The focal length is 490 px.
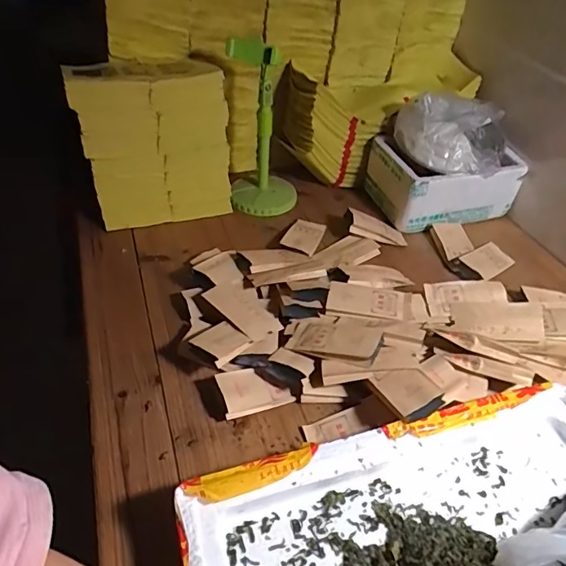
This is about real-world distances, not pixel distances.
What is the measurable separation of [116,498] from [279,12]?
80.6 cm

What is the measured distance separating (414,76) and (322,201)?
349 mm

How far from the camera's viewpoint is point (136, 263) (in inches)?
29.63

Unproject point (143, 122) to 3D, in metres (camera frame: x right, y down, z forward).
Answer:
(-0.204, -0.235, 0.717)

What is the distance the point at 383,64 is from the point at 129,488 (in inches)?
35.17

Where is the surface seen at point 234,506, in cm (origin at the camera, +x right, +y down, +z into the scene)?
(-4.5, 20.6, 45.2)

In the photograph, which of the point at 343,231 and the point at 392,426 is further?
the point at 343,231

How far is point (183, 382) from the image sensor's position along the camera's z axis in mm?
608

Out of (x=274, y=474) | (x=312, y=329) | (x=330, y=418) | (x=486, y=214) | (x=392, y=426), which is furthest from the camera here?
(x=486, y=214)

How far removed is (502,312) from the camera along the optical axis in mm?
645

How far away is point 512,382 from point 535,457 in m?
0.083

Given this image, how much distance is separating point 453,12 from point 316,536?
960 millimetres

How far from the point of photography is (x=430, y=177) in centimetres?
80.6

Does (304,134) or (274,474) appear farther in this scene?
(304,134)

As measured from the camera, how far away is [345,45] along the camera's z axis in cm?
93.9

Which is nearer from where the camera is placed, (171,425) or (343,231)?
(171,425)

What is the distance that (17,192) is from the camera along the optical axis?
128.1 centimetres

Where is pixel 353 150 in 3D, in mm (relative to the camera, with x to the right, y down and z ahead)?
(134, -253, 932)

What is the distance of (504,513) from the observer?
1.573 ft

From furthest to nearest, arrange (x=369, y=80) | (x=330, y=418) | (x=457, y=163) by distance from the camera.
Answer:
(x=369, y=80) > (x=457, y=163) > (x=330, y=418)

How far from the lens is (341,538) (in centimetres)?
45.4

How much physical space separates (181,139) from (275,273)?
10.37 inches

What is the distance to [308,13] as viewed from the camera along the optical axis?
876 mm
